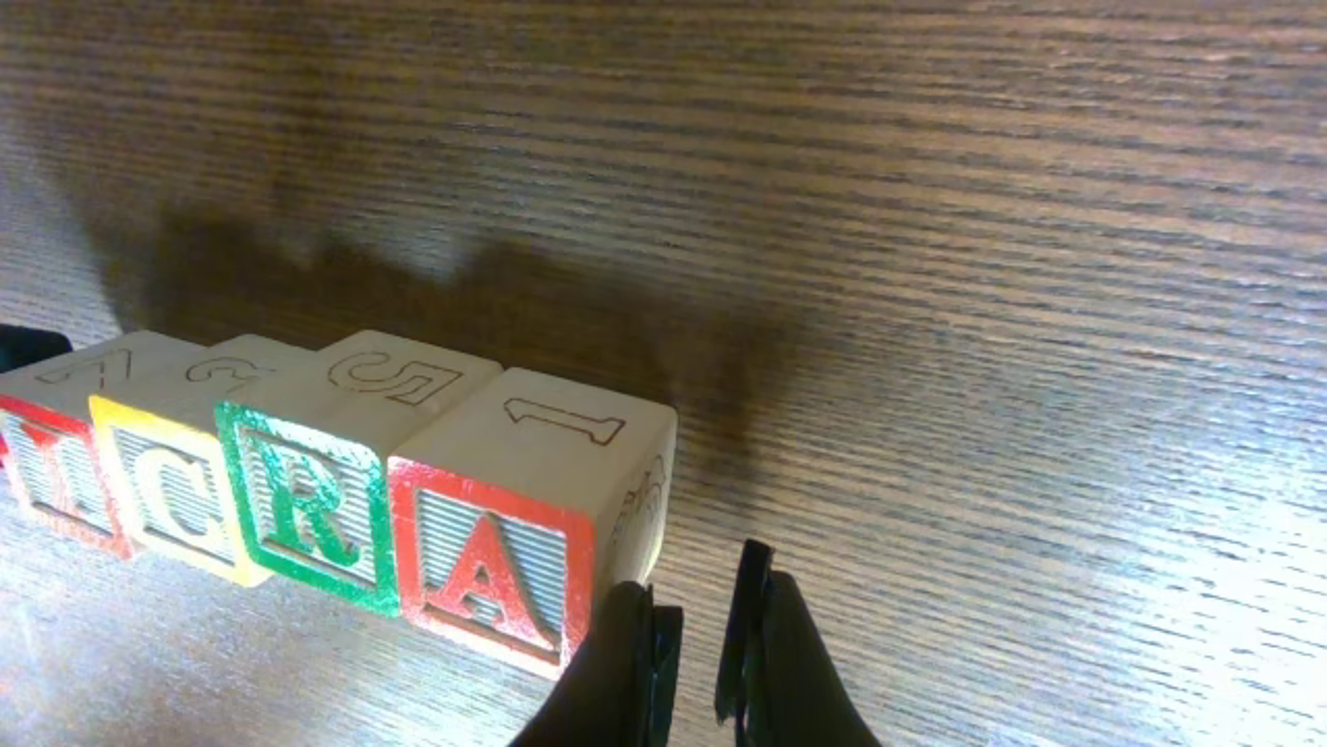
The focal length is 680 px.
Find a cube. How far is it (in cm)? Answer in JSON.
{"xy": [154, 413], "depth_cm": 10.2}
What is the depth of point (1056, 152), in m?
0.075
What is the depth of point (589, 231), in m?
0.098
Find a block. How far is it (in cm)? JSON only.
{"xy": [527, 480], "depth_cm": 8.3}
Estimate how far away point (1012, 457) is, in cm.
8.9
